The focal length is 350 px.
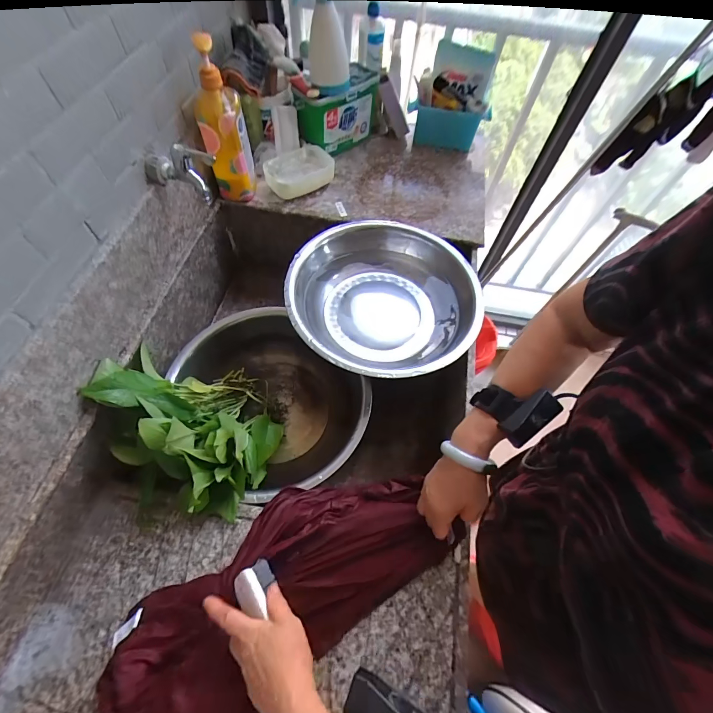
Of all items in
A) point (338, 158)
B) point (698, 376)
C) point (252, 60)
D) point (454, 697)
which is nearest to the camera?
point (698, 376)

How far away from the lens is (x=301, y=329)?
23.14 inches

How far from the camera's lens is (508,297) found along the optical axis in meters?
1.511

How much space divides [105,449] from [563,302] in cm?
68.9

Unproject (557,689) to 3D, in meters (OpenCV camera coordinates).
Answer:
(0.270, 0.447, 0.464)

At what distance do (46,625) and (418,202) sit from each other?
0.975 m

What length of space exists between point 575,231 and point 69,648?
5.666 feet

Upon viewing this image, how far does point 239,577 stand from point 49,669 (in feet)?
1.018

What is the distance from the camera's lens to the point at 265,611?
39.2 cm

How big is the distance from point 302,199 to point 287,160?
9.2 centimetres

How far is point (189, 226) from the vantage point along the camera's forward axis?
67.3cm

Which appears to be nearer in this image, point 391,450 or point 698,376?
point 698,376

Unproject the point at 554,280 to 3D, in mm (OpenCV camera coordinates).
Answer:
(815, -312, 1421)

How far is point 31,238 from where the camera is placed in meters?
0.403

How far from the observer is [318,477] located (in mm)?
569

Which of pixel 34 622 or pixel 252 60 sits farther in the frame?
pixel 252 60

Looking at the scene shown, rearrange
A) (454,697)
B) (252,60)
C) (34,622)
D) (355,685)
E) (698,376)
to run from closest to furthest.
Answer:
(698,376) < (355,685) < (454,697) < (34,622) < (252,60)

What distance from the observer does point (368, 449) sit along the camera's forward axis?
2.251ft

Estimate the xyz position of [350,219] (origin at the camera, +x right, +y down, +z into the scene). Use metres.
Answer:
(-0.012, -0.292, 0.737)

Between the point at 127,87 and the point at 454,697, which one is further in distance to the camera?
the point at 127,87

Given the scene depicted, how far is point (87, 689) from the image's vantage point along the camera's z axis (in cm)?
45.1

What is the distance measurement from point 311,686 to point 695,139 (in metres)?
1.327

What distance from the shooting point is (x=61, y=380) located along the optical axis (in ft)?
1.519
